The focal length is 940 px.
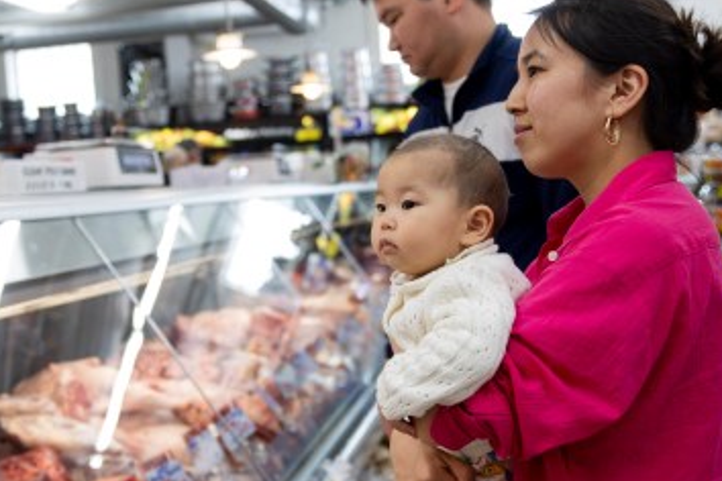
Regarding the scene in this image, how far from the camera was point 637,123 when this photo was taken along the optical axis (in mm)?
1292

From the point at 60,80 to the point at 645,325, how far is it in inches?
676

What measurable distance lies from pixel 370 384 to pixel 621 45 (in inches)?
128

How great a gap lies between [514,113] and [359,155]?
677 cm

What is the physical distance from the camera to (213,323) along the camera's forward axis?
3.63 meters

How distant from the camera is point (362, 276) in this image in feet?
16.8

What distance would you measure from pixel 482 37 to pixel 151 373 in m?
1.37

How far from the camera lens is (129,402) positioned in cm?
271

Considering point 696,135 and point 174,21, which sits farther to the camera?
point 174,21

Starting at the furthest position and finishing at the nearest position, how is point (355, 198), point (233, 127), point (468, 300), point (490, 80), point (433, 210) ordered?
point (233, 127) > point (355, 198) > point (490, 80) > point (433, 210) > point (468, 300)

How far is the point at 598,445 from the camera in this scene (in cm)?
121

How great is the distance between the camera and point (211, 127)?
1301cm

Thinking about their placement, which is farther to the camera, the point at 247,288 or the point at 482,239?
the point at 247,288

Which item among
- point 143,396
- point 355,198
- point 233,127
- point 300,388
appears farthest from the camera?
point 233,127

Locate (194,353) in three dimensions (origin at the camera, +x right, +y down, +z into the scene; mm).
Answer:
(-585, 398, 3270)

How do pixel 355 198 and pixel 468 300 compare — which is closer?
pixel 468 300

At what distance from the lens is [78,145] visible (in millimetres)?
3942

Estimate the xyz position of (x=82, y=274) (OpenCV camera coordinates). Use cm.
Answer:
(-89, 11, 296)

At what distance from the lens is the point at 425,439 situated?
1.20 m

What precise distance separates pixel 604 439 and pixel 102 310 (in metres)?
2.22

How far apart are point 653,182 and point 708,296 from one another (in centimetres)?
16

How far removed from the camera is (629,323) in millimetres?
1114

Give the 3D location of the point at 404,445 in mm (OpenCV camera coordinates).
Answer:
(62, 289, 1323)
